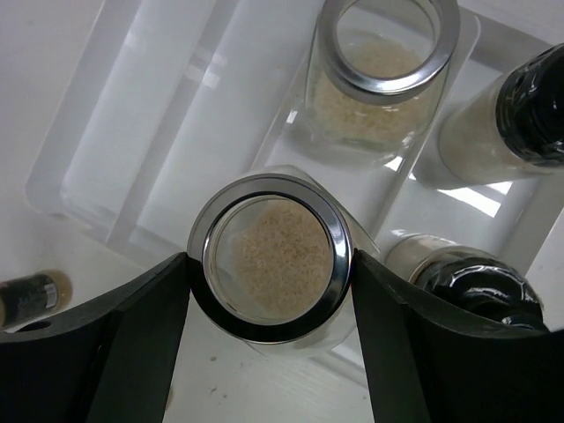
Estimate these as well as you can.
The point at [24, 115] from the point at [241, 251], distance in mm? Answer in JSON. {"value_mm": 291}
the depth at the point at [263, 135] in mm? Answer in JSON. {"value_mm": 285}
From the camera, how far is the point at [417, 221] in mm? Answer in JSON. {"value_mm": 273}
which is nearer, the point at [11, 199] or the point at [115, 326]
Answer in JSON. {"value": "point at [115, 326]"}
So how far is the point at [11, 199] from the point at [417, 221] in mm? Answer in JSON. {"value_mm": 354}
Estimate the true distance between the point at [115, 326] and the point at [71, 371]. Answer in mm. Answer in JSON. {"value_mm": 17}
